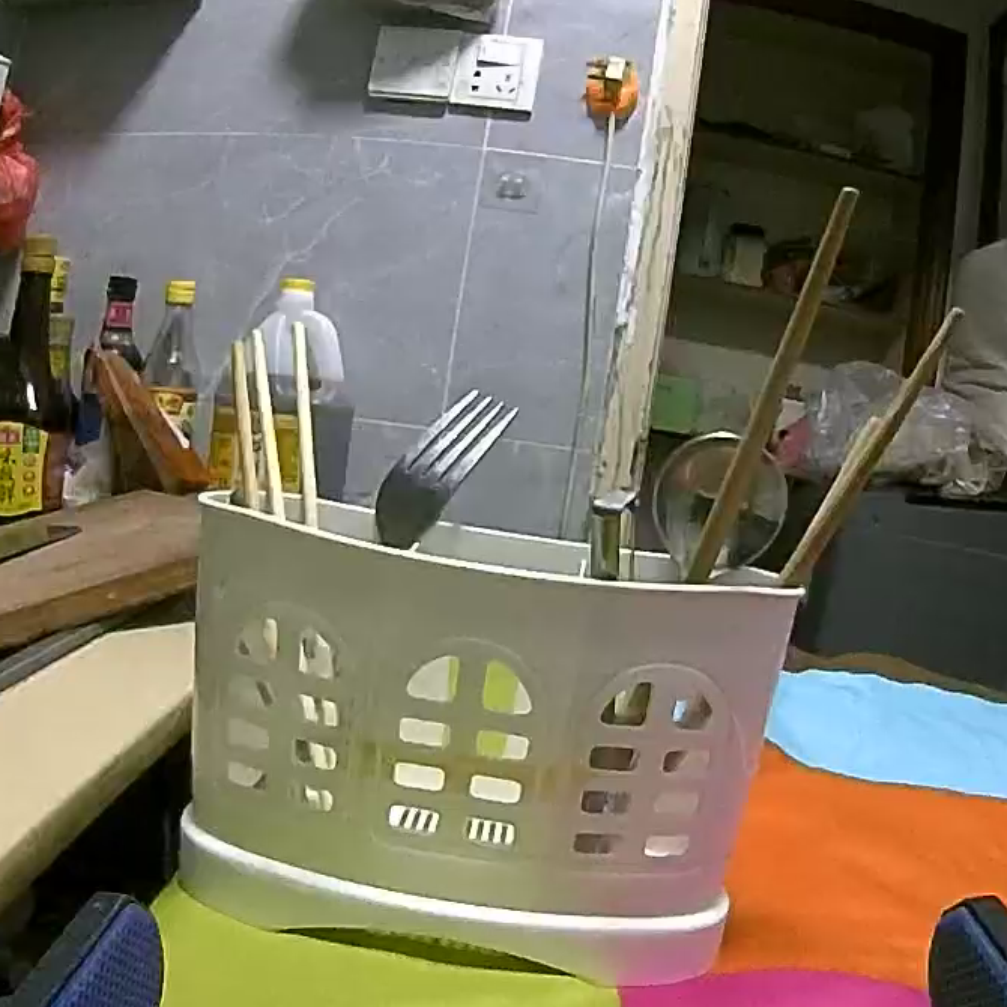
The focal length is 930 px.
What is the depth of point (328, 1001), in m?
0.238
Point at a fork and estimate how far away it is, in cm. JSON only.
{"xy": [411, 496], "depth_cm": 30.5}
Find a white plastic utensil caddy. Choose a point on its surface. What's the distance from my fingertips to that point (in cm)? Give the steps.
Where the fingertips would meet: pixel (536, 880), depth: about 13.1 cm
White plastic utensil caddy: pixel (469, 740), depth: about 25.6 cm
Ahead = object depth - fingertip depth = 25.6 - 13.1 = 12.5 cm
Right of the fingertips: about -1.9 cm
Down from the fingertips: about -0.7 cm
Straight-line distance = sqrt(ahead^2 + right^2 + down^2) = sqrt(12.5^2 + (-1.9)^2 + (-0.7)^2) = 12.7 cm
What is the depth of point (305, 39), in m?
0.800
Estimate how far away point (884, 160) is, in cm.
195.1
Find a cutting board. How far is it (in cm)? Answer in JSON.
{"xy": [136, 550], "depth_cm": 55.4}
